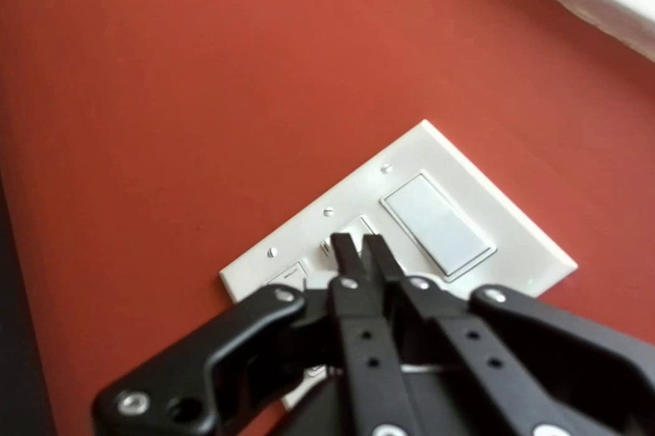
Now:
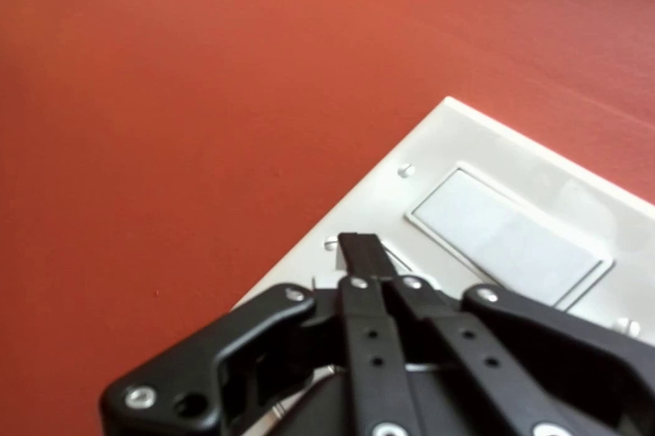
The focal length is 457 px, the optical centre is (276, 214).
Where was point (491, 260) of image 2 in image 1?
[427, 238]
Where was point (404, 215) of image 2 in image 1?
[379, 200]
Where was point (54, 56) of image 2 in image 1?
[120, 17]
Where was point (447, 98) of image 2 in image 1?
[424, 120]
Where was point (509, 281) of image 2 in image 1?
[434, 252]
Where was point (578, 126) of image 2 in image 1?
[502, 156]
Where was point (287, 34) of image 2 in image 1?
[318, 41]
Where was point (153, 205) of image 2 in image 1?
[202, 163]
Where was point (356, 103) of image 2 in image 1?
[361, 110]
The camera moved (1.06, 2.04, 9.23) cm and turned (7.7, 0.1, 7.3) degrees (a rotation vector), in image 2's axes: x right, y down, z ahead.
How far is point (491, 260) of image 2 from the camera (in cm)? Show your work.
In image 1: (427, 238)
Lens distortion: small
Without the rotation = (427, 238) rotated by (-7.7, -0.1, -7.3) degrees = (434, 280)
Disparity in x = 434 - 491 = -57 px
Pixels from centre = 434 - 276 = 158 px
Depth = (focal length × move right - pixels from centre × move ahead) / disparity = (457 × 1.06 - 158 × 9.23) / (-57) = (484.42 - 1458.34) / (-57) = -973.92 / (-57) = 17.1 cm
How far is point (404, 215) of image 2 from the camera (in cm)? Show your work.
In image 1: (379, 200)
Lens distortion: small
Without the rotation = (379, 200) rotated by (-7.7, -0.1, -7.3) degrees = (380, 248)
Disparity in y = 248 - 215 = 33 px
Pixels from centre = 248 - 214 = 34 px
Depth = (focal length × move down - pixels from centre × move ahead) / disparity = (457 × 2.04 - 34 × 9.23) / 33 = (932.28 - 313.82) / 33 = 618.46 / 33 = 18.7 cm
